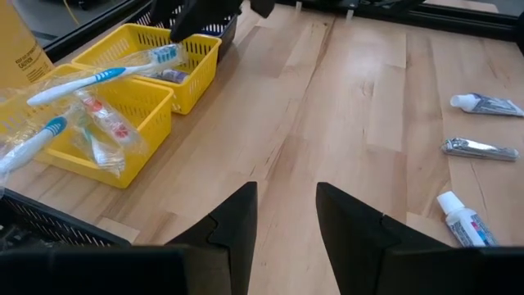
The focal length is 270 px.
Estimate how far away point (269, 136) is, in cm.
32.1
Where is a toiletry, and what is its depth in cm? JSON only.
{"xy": [468, 228], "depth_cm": 22.7}
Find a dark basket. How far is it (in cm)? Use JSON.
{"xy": [228, 29], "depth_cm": 39.7}
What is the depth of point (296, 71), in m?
0.411
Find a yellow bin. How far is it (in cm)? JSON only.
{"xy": [133, 38], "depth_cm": 39.2}
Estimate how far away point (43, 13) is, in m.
2.430
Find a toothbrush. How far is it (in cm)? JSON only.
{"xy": [162, 54], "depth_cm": 32.8}
